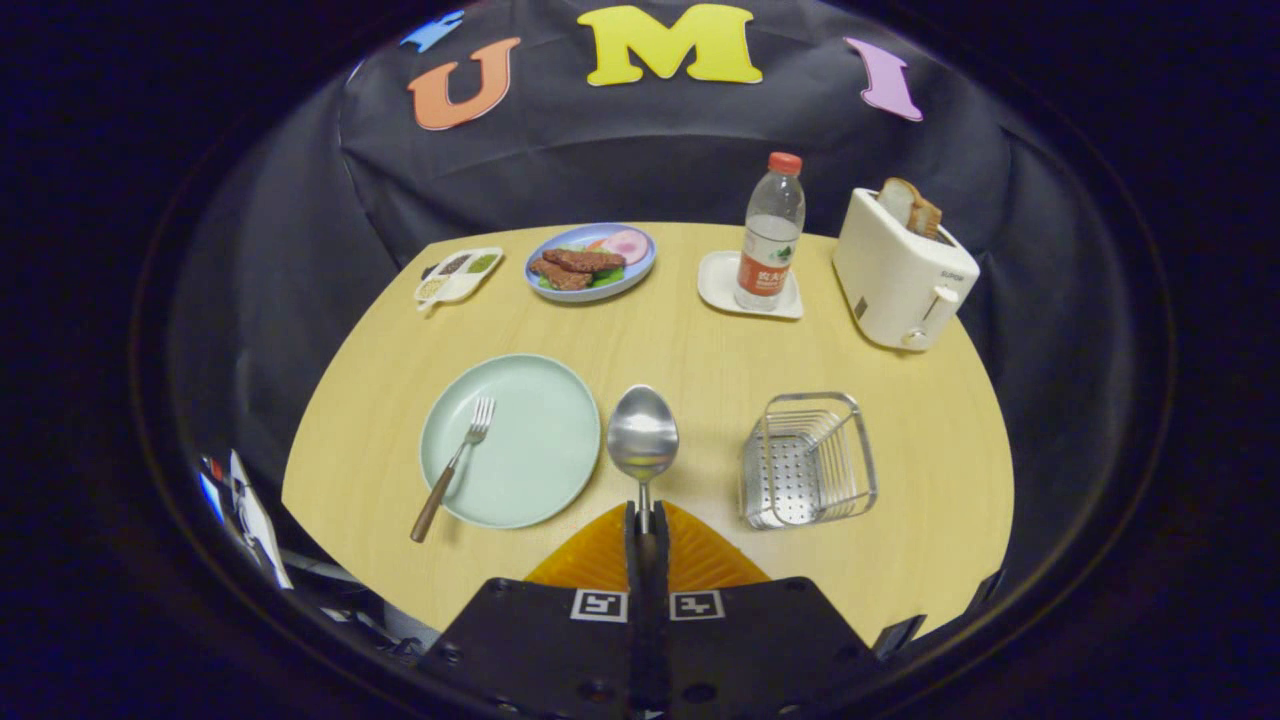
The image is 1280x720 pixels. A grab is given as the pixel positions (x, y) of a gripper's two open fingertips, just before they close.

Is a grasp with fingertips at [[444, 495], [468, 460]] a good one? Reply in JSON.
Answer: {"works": false, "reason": "finger_hits_object"}

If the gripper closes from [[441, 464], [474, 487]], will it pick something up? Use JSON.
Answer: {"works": true}

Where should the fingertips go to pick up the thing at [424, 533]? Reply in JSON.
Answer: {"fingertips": [[425, 493], [467, 507]]}

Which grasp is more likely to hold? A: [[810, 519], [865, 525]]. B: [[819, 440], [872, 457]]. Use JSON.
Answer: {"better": "B", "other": "off_balance"}

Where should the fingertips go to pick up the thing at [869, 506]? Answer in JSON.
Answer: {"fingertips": [[763, 398], [792, 429]]}

